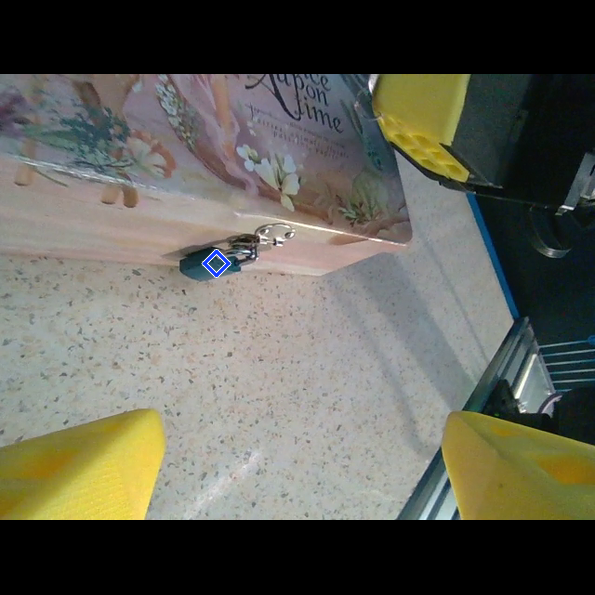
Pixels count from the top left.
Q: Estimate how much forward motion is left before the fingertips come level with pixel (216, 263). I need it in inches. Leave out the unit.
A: 4.1
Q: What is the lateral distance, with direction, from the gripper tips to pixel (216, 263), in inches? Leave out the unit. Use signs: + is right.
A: -1.8
